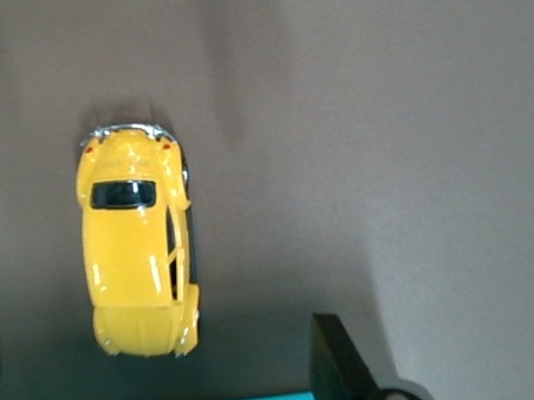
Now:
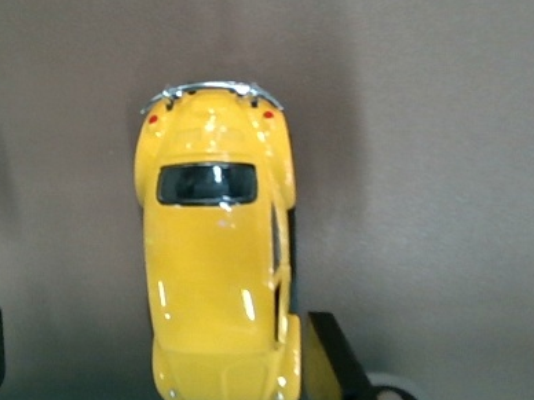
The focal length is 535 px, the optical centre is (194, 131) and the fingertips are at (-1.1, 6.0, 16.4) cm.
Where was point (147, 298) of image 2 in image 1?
[86, 277]
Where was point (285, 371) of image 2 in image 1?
[186, 324]
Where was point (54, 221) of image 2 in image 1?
[20, 218]
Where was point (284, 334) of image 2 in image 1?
[182, 296]
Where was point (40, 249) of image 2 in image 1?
[10, 239]
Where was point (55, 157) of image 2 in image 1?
[21, 170]
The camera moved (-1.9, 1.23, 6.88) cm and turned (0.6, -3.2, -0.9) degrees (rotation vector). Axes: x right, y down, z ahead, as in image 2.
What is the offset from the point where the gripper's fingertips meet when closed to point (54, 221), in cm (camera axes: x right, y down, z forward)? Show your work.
In image 1: (20, 218)
Lens distortion: small
Corrected for the turn = (20, 218) rotated by (-0.6, 3.2, 0.9) degrees = (51, 220)
Shift in x = 51 − 54 = -3 px, too small to triangulate
Depth by eye ≈ 17.7 cm
Right of the camera = (x − centre x) × depth / focal length = (54 − 194) × 17.7 / 535 = -4.6 cm
Down from the camera = (y − centre y) × depth / focal length = (221 − 131) × 17.7 / 535 = 3.0 cm
From the fingertips = (right, down, depth) − fingertips = (-4.6, 3.0, 17.7) − (-1.1, 6.0, 16.4) = (-3.5, -3.0, 1.3) cm
Between the fingers? no
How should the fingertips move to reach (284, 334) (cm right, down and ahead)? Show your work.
In image 1: (182, 296)
Lens distortion: small
Corrected for the turn = (182, 296) rotated by (-0.6, 3.2, 0.9) degrees = (209, 302)
Shift in x = 209 − 284 = -75 px
Pixels from centre = 209 − 194 = 15 px
Depth = (focal length × move right − pixels from centre × move ahead) / shift = (535 × (-1.9) − 15 × 6.88) / (-75) = (-1016.5 − 103.2) / (-75) = -1119.7 / (-75) = 14.9 cm
Right of the camera = (x − centre x) × depth / focal length = (284 − 194) × 14.9 / 535 = 2.5 cm
Down from the camera = (y − centre y) × depth / focal length = (334 − 131) × 14.9 / 535 = 5.7 cm
From the fingertips = (right, down, depth) − fingertips = (2.5, 5.7, 14.9) − (-1.1, 6.0, 16.4) = (3.6, -0.3, -1.5) cm
Between the fingers? maybe
